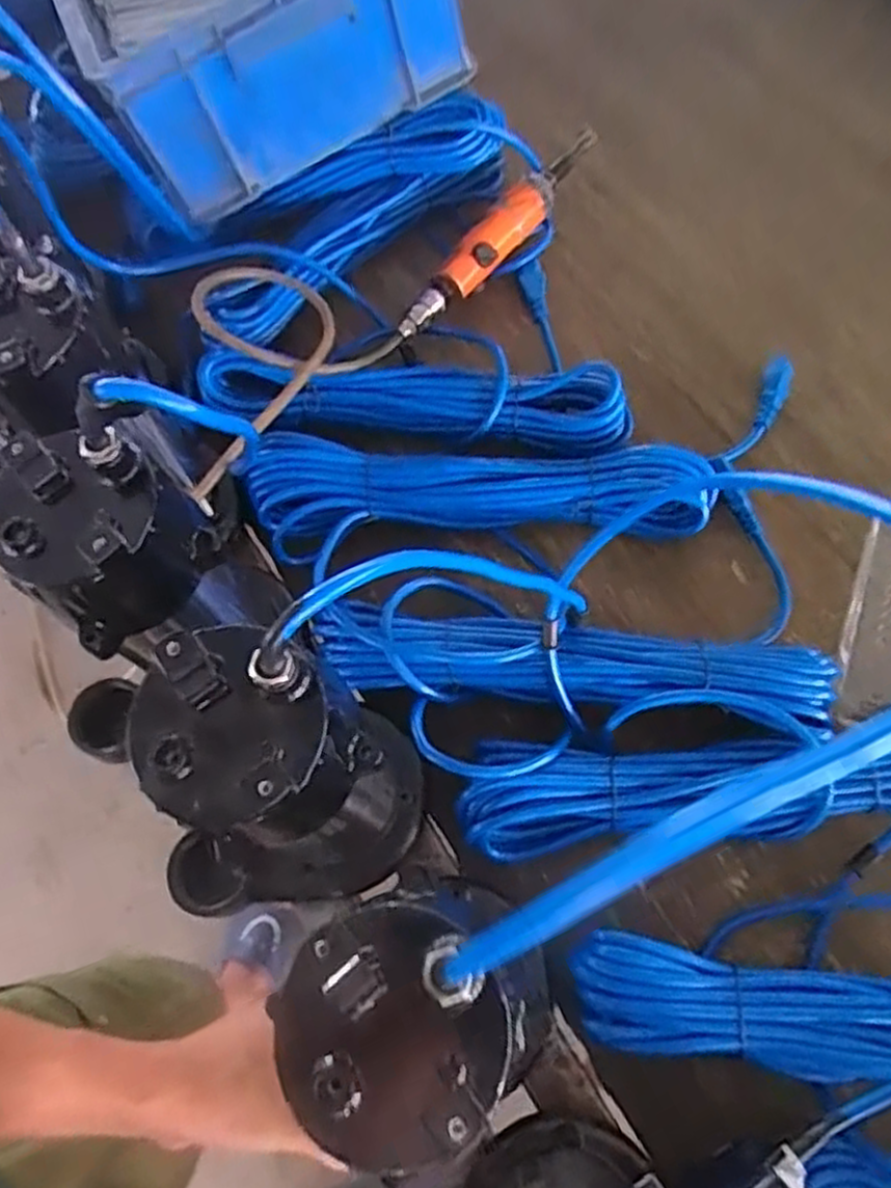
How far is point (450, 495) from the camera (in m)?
0.554
